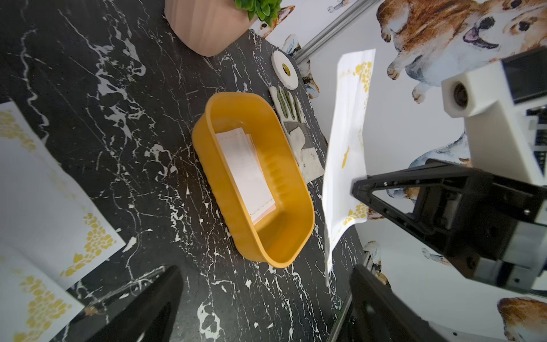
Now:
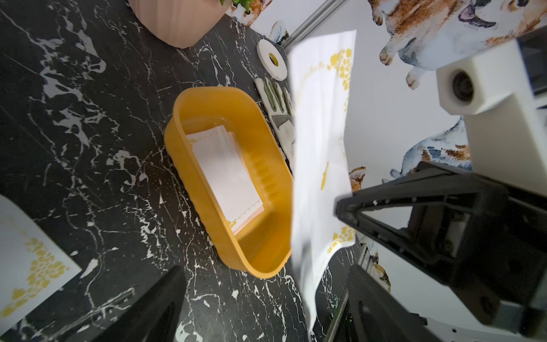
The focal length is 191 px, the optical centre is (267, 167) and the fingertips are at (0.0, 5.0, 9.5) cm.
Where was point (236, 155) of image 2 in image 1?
[252, 155]
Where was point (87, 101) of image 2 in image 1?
[130, 100]
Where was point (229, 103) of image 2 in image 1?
[248, 107]
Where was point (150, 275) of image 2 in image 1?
[177, 256]
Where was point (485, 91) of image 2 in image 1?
[475, 98]
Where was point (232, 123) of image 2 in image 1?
[249, 126]
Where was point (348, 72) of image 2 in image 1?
[368, 79]
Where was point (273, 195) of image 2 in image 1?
[284, 196]
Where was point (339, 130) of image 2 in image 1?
[359, 123]
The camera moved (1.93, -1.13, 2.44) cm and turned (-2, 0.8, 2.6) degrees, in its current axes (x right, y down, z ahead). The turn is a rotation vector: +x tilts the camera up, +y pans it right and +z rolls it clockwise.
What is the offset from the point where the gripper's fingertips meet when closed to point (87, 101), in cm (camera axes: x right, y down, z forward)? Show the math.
Same point in image 1: (130, 100)
Lens distortion: small
Without the rotation = (130, 100) rotated by (2, -0.8, -2.6) degrees = (121, 98)
Parallax in x = 121 - 87 = 34 px
Pixels from centre = 121 - 267 = -146 px
Depth = (focal length * move right - pixels from centre * move ahead) / parallax = (191 * 1.93 - (-146) * 2.44) / 34 = (368.63 - (-356.24)) / 34 = 724.87 / 34 = 21.3 cm
Right of the camera: about -20.1 cm
Down from the camera: about -6.8 cm
Offset = (right, down, depth) - fingertips = (-20.1, -6.8, 21.3) - (0.0, 5.0, 9.5) = (-20.1, -11.8, 11.8) cm
Would closing now pinch that exact spot? no
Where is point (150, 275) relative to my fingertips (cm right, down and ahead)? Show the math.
Same point in image 1: (177, 256)
Lens distortion: small
Without the rotation = (177, 256) rotated by (2, -0.8, -2.6) degrees = (179, 253)
Parallax in x = 179 - 150 = 29 px
Pixels from centre = 179 - 267 = -88 px
Depth = (focal length * move right - pixels from centre * move ahead) / parallax = (191 * 1.93 - (-88) * 2.44) / 29 = (368.63 - (-214.72)) / 29 = 583.35 / 29 = 20.1 cm
Right of the camera: about -12.3 cm
Down from the camera: about 10.7 cm
Offset = (right, down, depth) - fingertips = (-12.3, 10.7, 20.1) - (0.0, 5.0, 9.5) = (-12.3, 5.7, 10.6) cm
Would closing now pinch that exact spot? no
